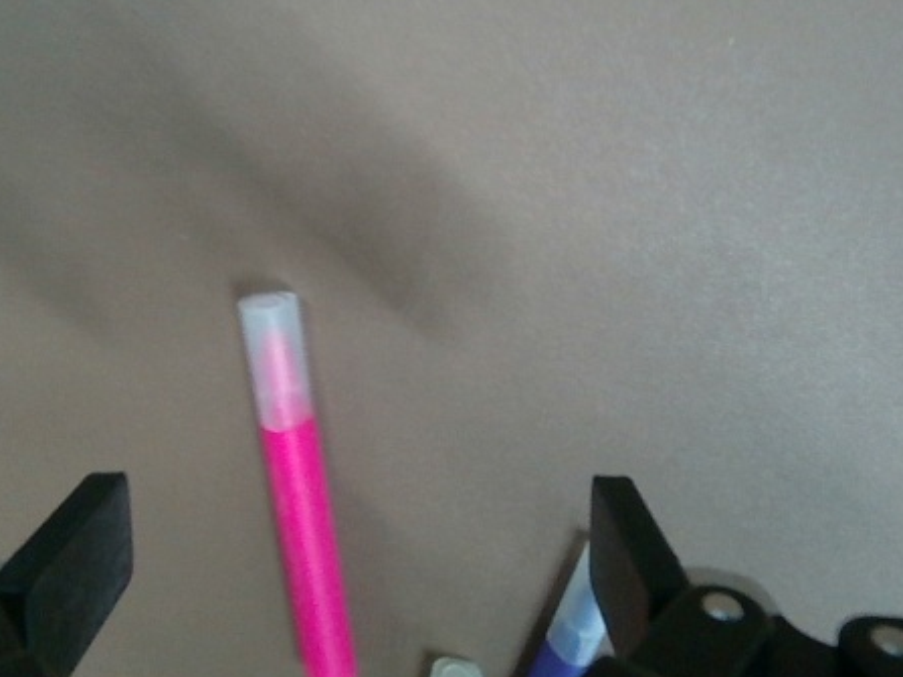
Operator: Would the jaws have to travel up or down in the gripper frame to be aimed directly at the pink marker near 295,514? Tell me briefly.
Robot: Move the gripper down.
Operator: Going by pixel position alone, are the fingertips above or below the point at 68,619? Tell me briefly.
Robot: The fingertips appear above the point at 68,619 in the shot.
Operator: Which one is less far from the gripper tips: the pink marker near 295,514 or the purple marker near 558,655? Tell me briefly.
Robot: The pink marker is the closer one.
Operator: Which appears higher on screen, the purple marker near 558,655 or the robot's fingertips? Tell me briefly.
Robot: In the picture, the robot's fingertips appear higher than the purple marker near 558,655.
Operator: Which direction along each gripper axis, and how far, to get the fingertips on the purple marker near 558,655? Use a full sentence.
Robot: You'd move 5.5 cm to the right, 7.5 cm down and 6.8 cm forward.
